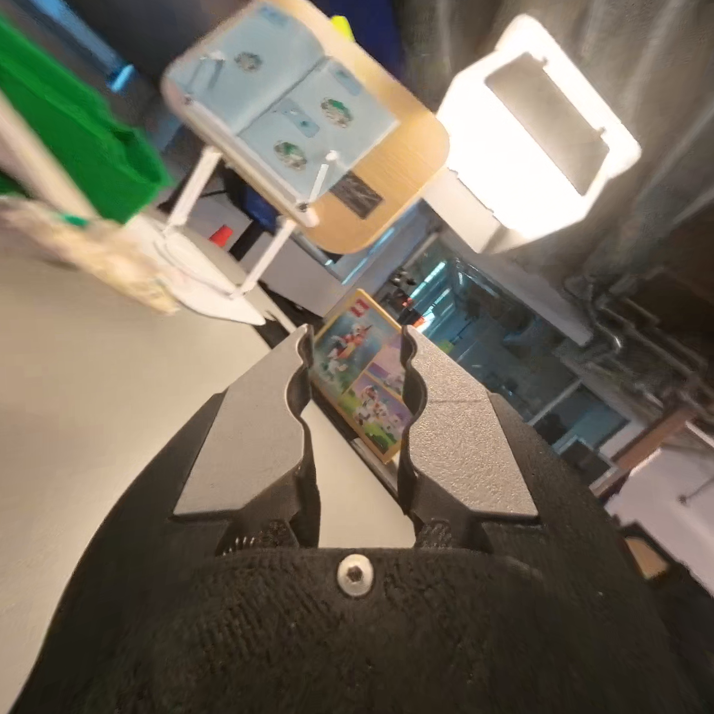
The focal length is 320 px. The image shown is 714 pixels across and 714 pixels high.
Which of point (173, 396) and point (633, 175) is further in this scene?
point (633, 175)

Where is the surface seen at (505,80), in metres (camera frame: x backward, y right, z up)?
(-0.345, 0.163, 0.304)

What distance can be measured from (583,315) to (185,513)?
213.07 inches

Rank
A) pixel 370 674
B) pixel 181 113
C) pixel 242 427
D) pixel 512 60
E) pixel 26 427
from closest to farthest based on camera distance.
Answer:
pixel 370 674, pixel 242 427, pixel 26 427, pixel 512 60, pixel 181 113

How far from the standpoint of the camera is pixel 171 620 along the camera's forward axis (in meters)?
0.05

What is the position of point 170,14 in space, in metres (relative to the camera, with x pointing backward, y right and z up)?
(-0.948, -0.560, 1.030)

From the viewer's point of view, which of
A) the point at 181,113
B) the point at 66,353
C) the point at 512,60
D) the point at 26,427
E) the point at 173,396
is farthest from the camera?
the point at 181,113

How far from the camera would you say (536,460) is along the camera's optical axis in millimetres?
73

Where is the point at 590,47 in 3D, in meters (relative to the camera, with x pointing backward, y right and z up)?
(-1.786, 1.328, 1.764)

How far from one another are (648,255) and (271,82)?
4.06m

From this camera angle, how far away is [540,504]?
0.06 metres

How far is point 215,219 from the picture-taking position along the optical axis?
2881mm

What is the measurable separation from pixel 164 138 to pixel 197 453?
270.9 cm

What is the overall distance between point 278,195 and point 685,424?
5.71m

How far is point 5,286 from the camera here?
0.618 ft

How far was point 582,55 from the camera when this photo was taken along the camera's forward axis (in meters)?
1.85

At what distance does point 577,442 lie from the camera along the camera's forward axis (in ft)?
5.76

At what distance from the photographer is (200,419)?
0.09m

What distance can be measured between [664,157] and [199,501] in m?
3.17

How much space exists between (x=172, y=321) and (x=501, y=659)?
1.077 ft

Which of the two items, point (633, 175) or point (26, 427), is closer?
point (26, 427)

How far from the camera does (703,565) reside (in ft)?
15.67

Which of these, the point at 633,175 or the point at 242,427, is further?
the point at 633,175
